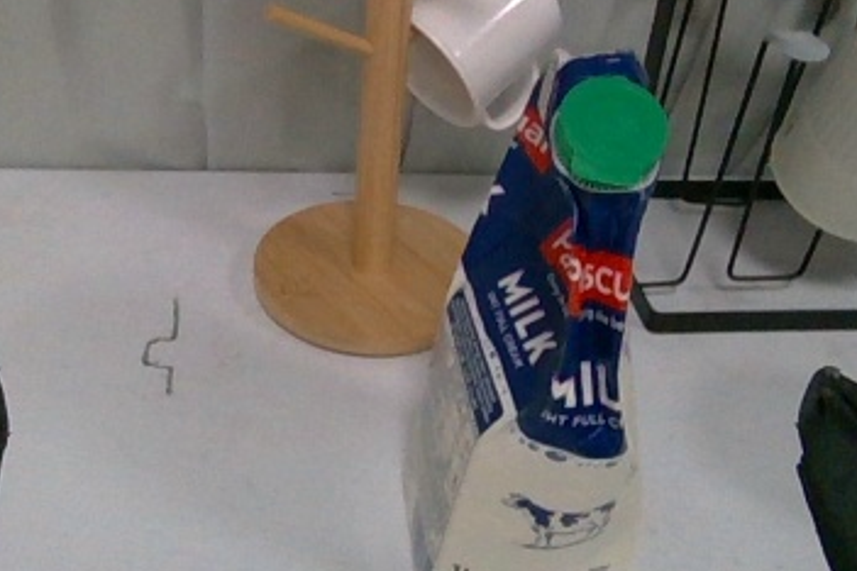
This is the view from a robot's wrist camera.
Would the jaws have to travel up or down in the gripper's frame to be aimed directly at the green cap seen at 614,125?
Down.

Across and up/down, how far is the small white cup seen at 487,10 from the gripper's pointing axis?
Right 3.2in and down 3.8in.

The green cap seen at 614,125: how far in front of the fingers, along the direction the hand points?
Around 6.3in.

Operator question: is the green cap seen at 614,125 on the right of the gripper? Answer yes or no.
Yes.

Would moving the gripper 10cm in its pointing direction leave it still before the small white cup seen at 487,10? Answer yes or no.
Yes.

